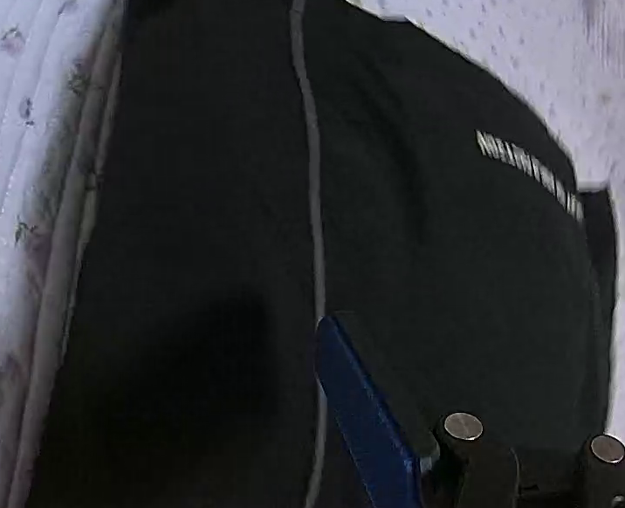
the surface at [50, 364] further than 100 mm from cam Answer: yes
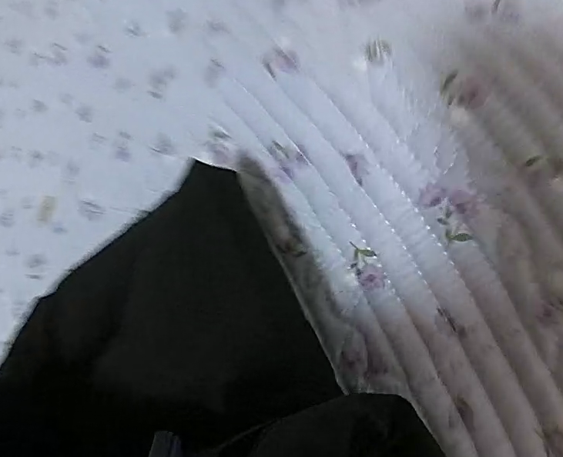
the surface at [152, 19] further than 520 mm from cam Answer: no
